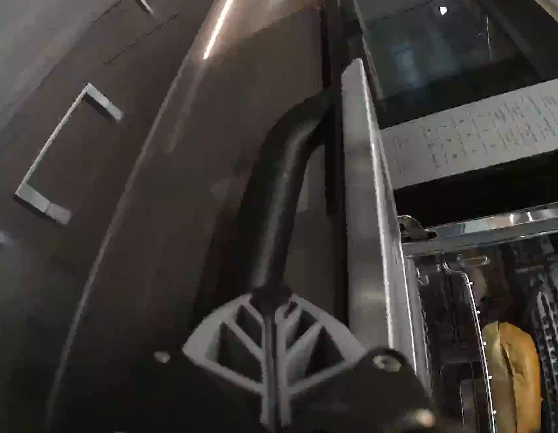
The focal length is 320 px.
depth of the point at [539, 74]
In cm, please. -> The distance between the lens and the point at [539, 74] is 27.9 centimetres.
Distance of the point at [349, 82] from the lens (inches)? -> The range from the camera to the point at [349, 82] is 6.1 inches.
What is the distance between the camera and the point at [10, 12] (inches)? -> From where the picture was taken, the point at [10, 12] is about 31.3 inches away.
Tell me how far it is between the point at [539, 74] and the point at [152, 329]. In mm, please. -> Measured in 3D, the distance from the point at [539, 74] to the point at [152, 329] is 396 millimetres.
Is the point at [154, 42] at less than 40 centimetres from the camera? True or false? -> true
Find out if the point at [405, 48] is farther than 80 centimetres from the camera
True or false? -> false
